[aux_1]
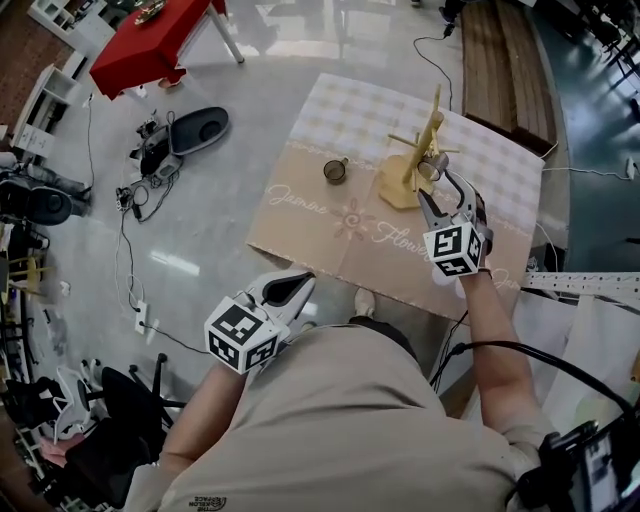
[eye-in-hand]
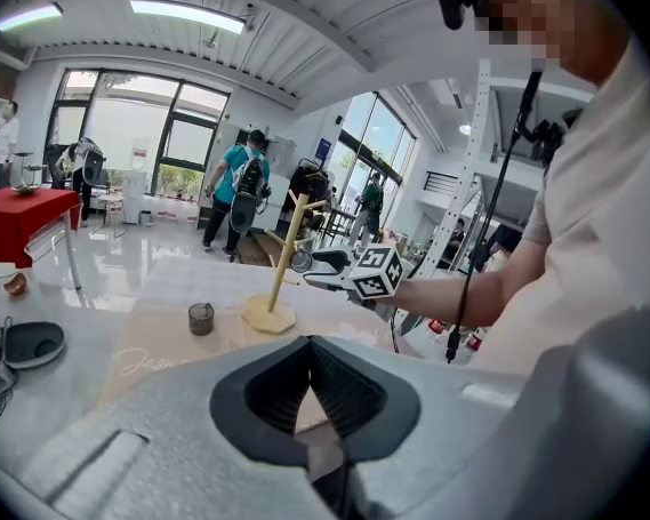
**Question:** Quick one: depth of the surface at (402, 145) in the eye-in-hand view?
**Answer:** 4.64m

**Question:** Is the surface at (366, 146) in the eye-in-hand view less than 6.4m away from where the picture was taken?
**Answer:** yes

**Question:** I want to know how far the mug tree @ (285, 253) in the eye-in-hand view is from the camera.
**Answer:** 0.41m

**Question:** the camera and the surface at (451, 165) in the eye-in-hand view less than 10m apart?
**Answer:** yes

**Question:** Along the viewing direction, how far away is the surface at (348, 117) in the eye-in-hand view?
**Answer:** 3.49m

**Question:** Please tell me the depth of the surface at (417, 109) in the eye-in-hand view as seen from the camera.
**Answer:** 3.55m

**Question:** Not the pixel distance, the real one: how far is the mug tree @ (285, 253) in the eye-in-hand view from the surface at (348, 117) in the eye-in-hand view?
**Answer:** 4.70m

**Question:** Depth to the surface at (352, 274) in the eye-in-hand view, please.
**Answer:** 0.31m

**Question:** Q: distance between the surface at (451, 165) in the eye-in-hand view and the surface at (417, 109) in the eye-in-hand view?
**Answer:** 2.17m

